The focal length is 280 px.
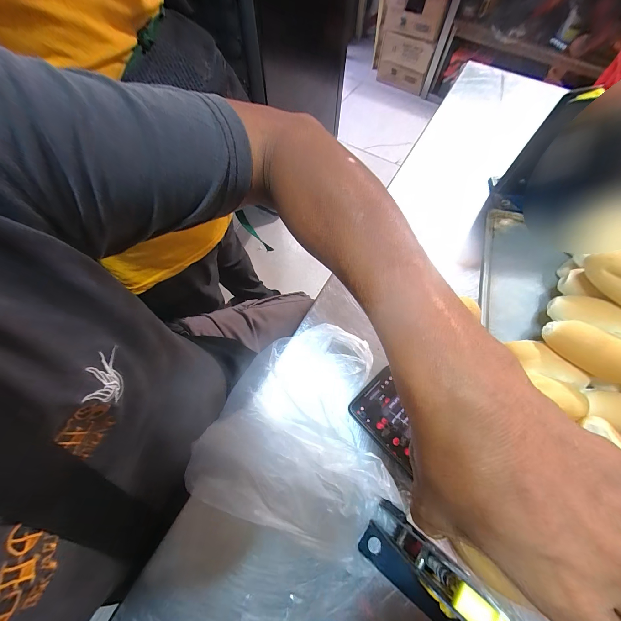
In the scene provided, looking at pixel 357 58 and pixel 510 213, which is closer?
pixel 510 213

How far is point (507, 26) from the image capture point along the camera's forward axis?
1263 millimetres

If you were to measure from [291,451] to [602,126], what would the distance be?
1.725 ft

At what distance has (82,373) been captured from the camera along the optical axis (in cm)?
17.7

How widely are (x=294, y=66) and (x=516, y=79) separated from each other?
50.13 inches

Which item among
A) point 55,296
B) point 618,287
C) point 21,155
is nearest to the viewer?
point 21,155

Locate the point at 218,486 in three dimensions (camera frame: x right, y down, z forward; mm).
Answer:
(-86, 165, 261)

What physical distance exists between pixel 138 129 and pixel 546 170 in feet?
1.641

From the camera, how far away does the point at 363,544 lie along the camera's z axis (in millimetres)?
270

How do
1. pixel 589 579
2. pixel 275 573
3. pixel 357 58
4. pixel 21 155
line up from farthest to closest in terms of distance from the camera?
1. pixel 357 58
2. pixel 275 573
3. pixel 21 155
4. pixel 589 579

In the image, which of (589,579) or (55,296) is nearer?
(589,579)

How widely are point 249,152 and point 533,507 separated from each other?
9.76 inches

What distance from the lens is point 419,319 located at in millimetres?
143

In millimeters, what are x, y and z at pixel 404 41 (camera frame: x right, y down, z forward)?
(511, -1464, 1515)

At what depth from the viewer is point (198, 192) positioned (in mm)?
180

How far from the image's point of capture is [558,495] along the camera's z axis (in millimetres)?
116

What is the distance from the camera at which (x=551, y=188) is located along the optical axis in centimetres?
40.7

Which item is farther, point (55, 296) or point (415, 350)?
point (55, 296)

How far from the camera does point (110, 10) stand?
24.7 cm

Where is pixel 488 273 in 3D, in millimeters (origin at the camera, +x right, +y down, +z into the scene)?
(245, -51, 384)

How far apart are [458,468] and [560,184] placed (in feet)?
1.554

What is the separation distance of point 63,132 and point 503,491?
26.4 cm

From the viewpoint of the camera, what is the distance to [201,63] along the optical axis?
307 mm
